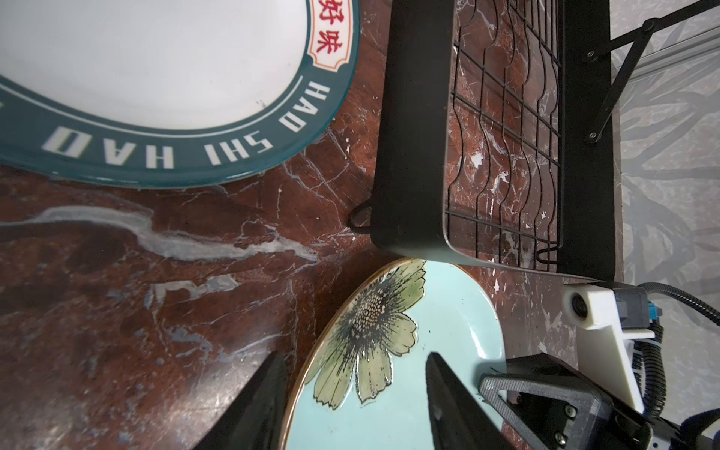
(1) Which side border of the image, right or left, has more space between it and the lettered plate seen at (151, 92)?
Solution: right
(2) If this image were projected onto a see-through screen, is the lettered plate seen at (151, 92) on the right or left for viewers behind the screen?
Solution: right
